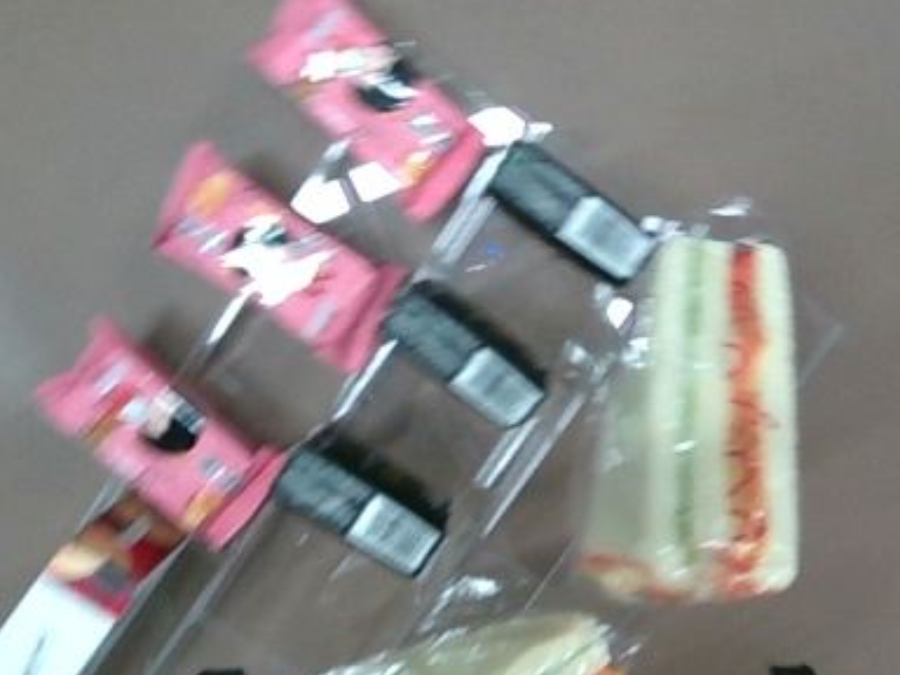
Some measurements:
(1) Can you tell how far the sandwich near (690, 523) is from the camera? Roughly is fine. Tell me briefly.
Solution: The sandwich near (690, 523) sits 28 cm from the camera.
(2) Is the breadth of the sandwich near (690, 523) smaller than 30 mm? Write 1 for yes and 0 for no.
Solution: 0
